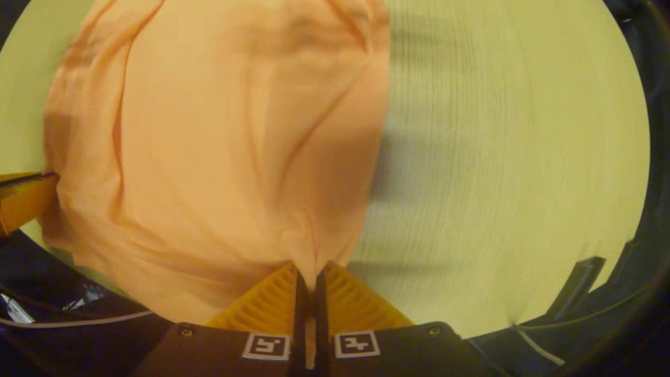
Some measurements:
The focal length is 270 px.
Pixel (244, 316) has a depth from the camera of 90 millimeters.
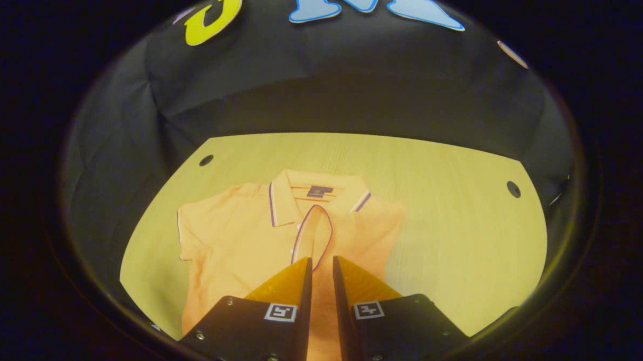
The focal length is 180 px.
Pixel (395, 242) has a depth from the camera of 209 millimeters.
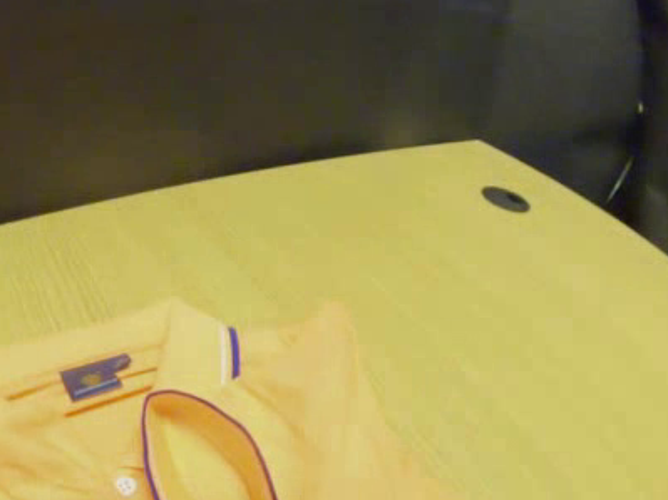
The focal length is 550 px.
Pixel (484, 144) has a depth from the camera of 738 millimeters.
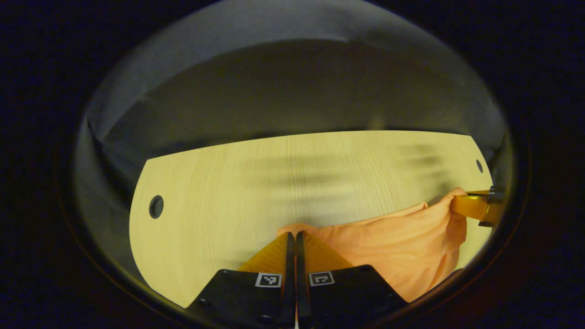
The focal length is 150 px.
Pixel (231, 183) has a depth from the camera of 260 millimeters.
